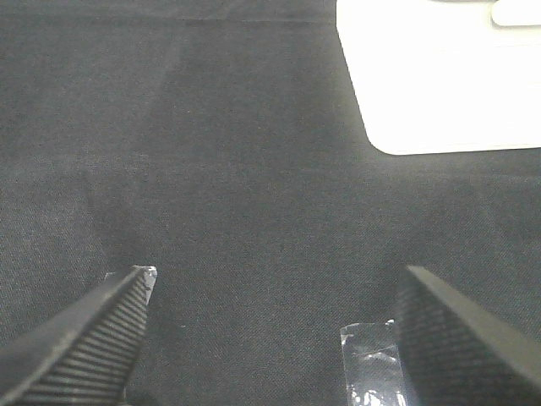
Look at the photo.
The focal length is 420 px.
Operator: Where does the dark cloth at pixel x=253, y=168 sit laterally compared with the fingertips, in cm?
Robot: left 1.2 centimeters
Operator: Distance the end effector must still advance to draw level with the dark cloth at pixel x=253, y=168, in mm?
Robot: 348 millimeters
